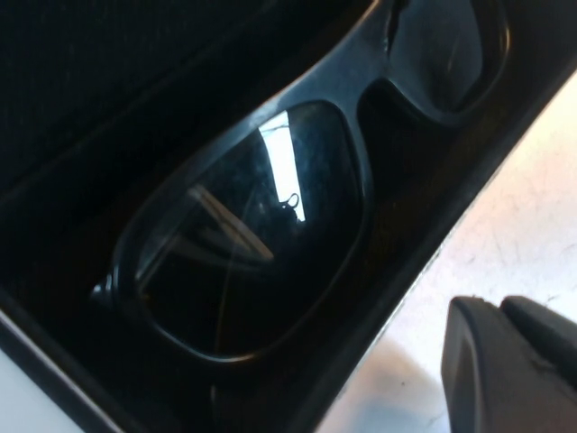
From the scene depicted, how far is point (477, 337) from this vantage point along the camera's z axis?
93 mm

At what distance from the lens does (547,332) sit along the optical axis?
9.5cm

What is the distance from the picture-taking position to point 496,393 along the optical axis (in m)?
0.076

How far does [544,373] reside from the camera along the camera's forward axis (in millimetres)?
82

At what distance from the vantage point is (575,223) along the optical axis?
0.160 metres

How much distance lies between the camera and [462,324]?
4.02 inches

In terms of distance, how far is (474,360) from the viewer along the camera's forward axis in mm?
88

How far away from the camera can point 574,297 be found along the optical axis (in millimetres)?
151

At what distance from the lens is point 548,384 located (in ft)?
0.256

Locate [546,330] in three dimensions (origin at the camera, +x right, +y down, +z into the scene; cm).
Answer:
(4.5, 1.9, 9.5)
